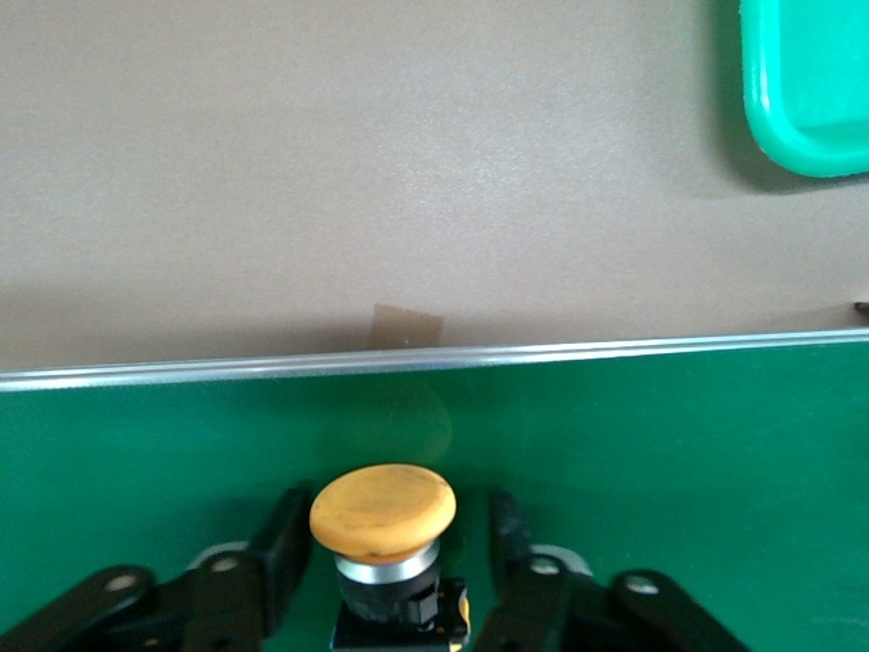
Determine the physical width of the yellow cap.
3.7 centimetres
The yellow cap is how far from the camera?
13.1 centimetres
